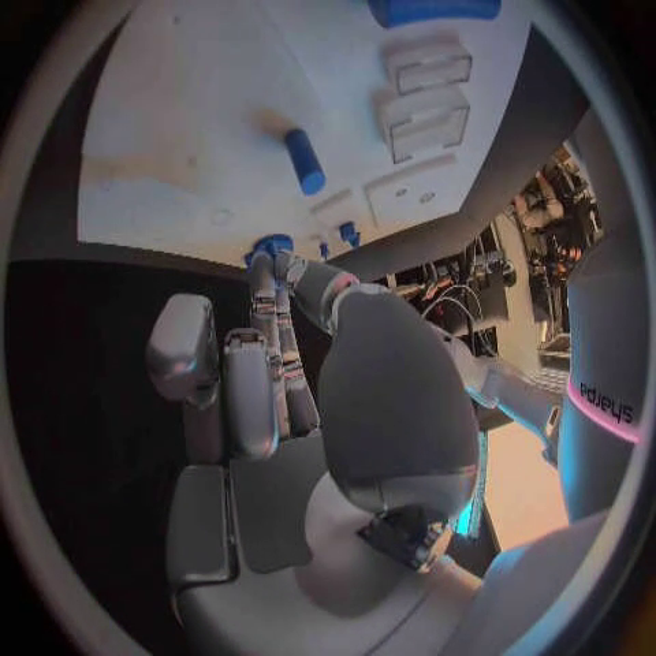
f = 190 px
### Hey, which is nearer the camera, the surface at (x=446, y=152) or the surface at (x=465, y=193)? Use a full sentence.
The surface at (x=446, y=152) and the surface at (x=465, y=193) differ in depth, and the closer of them is the surface at (x=446, y=152).

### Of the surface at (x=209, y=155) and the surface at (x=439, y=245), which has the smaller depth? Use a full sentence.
From the camera's viewpoint, the closer of the surface at (x=209, y=155) and the surface at (x=439, y=245) is the surface at (x=209, y=155).

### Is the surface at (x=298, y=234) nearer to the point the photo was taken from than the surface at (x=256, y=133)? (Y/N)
N

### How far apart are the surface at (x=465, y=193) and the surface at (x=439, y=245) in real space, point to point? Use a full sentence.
The segment joining the surface at (x=465, y=193) and the surface at (x=439, y=245) has a length of 26.8 cm.

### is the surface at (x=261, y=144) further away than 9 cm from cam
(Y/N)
Y

